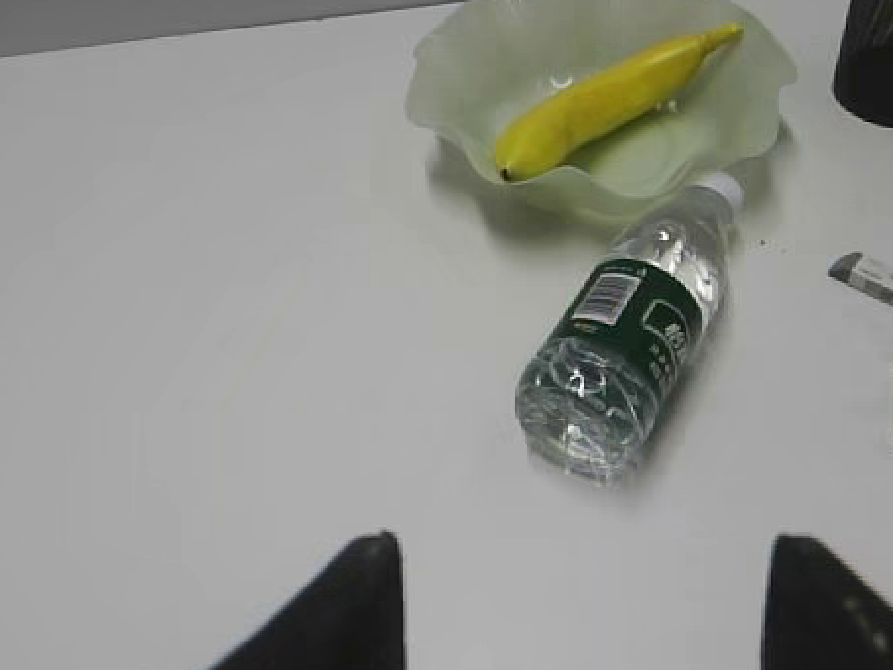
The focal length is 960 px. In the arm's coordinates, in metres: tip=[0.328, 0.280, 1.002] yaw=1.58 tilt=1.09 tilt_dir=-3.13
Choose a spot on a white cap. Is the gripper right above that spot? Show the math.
White cap: pixel (722, 183)
Spot straight below the gripper: below the image
Error right in the image ~ 0.077 m
Error up in the image ~ 0.328 m
Image right, in the arm's axes = (cos(yaw), sin(yaw)) = (cos(1.58), sin(1.58)) = (-0.009, 1.000)
Image up, in the arm's axes = (-sin(yaw), cos(yaw)) = (-1.000, -0.009)
Move = error right * image right + error up * image up = 0.077 * (-0.009, 1.000) + 0.328 * (-1.000, -0.009) = (-0.329, 0.074) m
Target = tip + move = (0.328, 0.280) + (-0.329, 0.074) = (-0.001, 0.354) m
Distance to move = sqrt((-0.329)**2 + 0.074**2) = 0.337 m
Lined up (within 0.02 m)? 0.337 >= 0.02, so no
